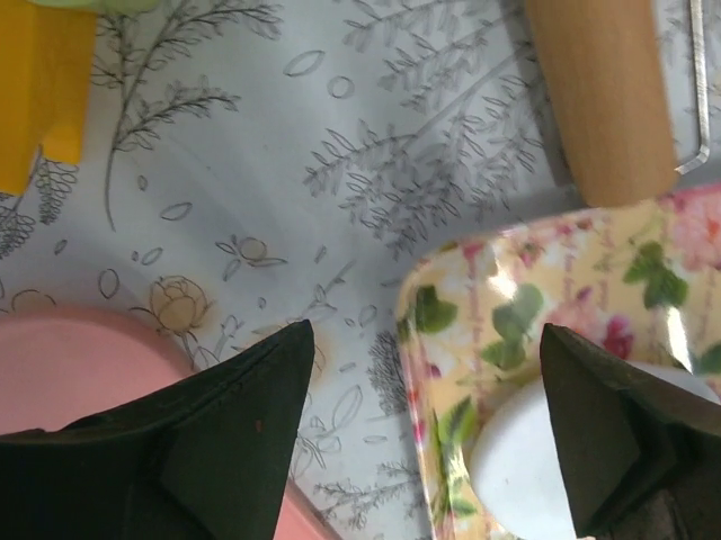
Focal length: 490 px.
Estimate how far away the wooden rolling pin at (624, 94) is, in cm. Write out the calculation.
Actual size ≈ 2.9 cm
Edges: (553, 106), (664, 88)
Size in the image = √((664 − 553)² + (106 − 88)²) = 112 px
Depth = focal length × actual size / size in the image = 490 × 2.9 / 112 = 12.7 cm
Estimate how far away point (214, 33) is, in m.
0.123
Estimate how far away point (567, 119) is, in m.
0.140
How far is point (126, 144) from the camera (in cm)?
12.8
